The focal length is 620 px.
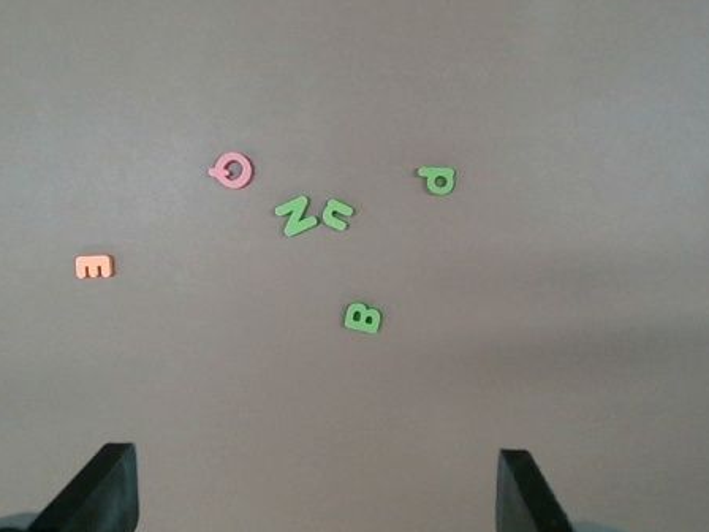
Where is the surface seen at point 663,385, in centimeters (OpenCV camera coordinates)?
(29.5, 11.4, 58.5)

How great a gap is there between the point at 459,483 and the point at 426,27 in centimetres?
43.2

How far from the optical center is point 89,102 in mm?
567

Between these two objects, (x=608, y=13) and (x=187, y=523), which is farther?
(x=187, y=523)

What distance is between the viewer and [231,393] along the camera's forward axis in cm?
58.9

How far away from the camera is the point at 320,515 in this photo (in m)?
0.598

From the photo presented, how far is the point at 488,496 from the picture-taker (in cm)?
59.5

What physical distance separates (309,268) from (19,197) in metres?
0.282

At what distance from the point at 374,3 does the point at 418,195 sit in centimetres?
18.2

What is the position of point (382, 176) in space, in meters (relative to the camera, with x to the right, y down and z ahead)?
(0.026, -0.084, 0.571)

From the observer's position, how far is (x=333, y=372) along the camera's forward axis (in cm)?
58.6

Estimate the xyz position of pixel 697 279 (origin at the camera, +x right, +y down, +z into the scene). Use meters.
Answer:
(0.324, 0.013, 0.577)

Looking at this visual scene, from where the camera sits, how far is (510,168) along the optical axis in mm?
570

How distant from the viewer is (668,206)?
57.1cm

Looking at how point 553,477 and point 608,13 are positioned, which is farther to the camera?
point 553,477

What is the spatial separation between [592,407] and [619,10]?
1.226 feet

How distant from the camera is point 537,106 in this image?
56.5 cm

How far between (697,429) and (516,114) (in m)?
0.348

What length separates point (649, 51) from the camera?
22.05 inches

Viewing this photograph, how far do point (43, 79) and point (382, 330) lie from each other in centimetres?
39.5

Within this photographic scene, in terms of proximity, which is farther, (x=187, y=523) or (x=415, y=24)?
(x=187, y=523)
